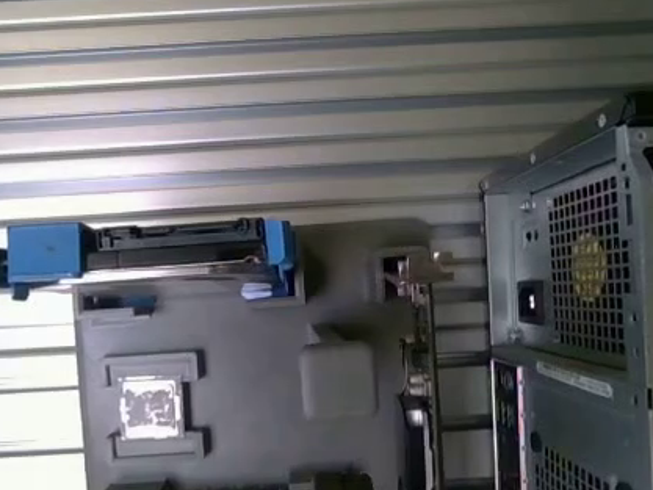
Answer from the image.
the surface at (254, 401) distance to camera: 14 inches
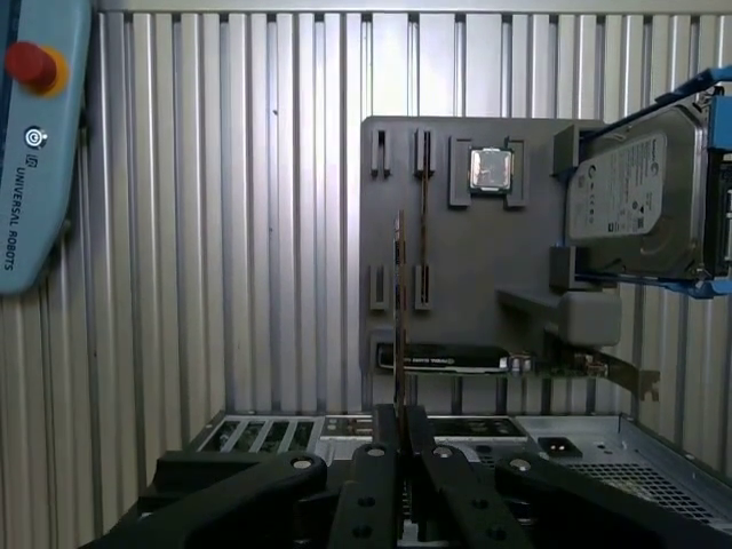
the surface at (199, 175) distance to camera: 15 inches
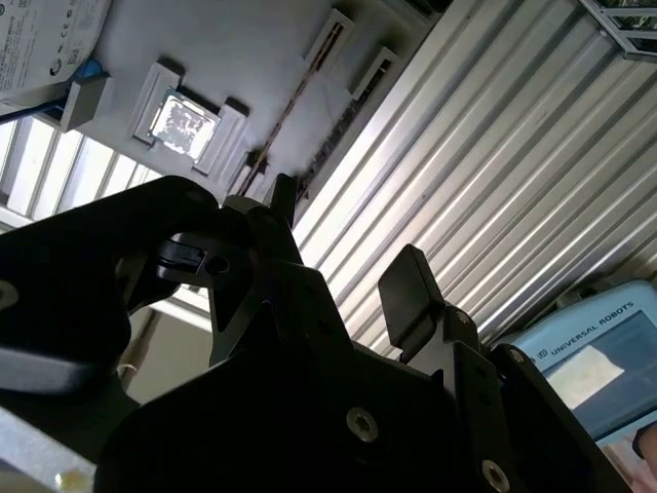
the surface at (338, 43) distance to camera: 10 inches
